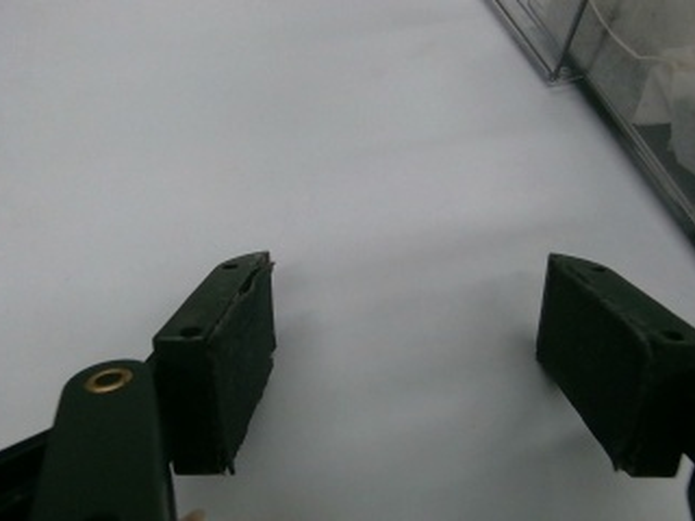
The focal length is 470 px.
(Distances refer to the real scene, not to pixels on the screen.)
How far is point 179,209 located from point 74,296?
34 mm

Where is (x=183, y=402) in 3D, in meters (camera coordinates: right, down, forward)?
(-0.024, 0.021, 0.069)

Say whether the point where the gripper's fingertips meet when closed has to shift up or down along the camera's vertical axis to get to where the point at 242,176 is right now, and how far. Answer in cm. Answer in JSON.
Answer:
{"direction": "up", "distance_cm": 3.2}

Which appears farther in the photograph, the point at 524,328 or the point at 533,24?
the point at 533,24

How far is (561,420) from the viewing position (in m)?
0.101

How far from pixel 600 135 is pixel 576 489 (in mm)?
101

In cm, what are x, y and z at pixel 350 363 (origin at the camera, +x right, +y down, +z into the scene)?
(0.1, 2.4, 10.9)

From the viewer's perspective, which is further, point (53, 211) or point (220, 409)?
point (53, 211)

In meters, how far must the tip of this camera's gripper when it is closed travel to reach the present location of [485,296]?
0.021

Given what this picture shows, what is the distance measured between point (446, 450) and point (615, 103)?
0.108 meters

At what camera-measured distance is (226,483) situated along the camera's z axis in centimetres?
9.8

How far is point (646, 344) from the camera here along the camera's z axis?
6.1 centimetres

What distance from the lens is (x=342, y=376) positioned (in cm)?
10.8

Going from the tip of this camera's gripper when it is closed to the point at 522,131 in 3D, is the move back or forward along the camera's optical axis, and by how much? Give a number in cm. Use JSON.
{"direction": "forward", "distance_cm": 2.9}

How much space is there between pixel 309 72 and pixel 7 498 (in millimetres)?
138

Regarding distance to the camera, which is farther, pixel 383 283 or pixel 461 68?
pixel 461 68

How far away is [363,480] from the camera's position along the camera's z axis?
0.318ft

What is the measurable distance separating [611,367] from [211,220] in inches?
4.03

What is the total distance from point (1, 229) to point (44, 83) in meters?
0.059

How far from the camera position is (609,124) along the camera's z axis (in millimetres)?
141

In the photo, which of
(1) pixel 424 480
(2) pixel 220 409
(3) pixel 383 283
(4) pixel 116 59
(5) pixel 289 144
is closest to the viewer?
(2) pixel 220 409

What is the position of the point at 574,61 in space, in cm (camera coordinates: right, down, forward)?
(7.1, -6.3, 14.5)

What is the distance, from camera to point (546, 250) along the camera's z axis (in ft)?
0.399

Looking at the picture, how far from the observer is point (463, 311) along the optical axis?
0.114 meters

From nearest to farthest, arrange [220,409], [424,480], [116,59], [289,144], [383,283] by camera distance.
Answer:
[220,409], [424,480], [383,283], [289,144], [116,59]

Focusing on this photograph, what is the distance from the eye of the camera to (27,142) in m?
0.149

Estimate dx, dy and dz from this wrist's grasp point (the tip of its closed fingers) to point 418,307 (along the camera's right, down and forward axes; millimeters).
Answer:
(4, 4, 3)
